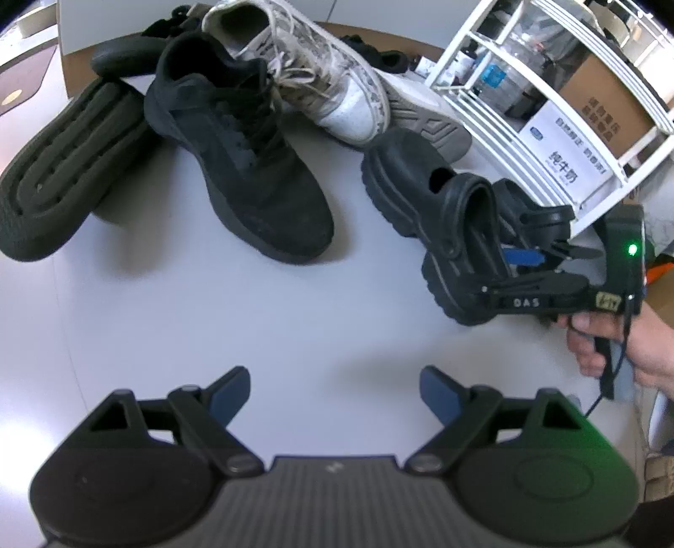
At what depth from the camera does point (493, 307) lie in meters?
0.25

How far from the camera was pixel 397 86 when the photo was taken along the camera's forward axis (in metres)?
0.39

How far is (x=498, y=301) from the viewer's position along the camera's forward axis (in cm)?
24.4

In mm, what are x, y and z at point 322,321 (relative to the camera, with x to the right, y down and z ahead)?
(-9, 23, 293)

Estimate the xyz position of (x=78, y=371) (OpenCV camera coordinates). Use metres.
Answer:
(-0.219, 0.064, 0.198)

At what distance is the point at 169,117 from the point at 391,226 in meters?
0.28

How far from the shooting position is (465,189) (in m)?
0.27

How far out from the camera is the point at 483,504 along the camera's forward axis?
43mm

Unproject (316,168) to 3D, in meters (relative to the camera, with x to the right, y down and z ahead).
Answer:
(-0.020, -0.164, 0.375)

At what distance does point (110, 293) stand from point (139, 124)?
19.1 centimetres

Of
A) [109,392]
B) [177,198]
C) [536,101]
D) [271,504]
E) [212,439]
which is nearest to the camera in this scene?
[271,504]

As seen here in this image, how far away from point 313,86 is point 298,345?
294 mm

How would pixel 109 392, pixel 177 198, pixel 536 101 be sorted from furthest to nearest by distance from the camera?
pixel 536 101 → pixel 177 198 → pixel 109 392

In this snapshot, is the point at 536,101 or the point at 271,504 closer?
the point at 271,504

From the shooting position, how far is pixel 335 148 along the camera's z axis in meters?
0.40

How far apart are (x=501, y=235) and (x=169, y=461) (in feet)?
1.63

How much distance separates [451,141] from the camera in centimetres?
42.6

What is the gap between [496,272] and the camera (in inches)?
11.89

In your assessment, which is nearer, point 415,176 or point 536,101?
point 415,176

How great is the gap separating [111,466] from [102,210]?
31.8 centimetres

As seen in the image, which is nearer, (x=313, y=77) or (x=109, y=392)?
(x=109, y=392)

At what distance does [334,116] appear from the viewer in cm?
35.4

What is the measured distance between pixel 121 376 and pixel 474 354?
0.37 meters
